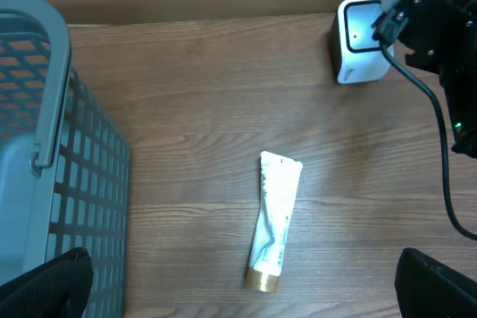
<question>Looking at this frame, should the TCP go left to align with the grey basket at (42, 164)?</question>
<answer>Yes</answer>
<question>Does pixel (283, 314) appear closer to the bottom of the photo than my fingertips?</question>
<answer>Yes</answer>
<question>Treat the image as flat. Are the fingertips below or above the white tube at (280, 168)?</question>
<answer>Below</answer>
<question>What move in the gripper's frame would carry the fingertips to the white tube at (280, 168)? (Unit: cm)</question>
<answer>right: 6.6 / down: 14.4 / forward: 34.7</answer>
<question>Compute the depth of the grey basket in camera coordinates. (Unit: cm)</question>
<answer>22.7</answer>
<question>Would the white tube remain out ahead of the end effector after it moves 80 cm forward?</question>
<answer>No</answer>
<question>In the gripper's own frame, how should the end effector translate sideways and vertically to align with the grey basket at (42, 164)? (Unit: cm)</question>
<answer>left: 15.5 / down: 3.0</answer>
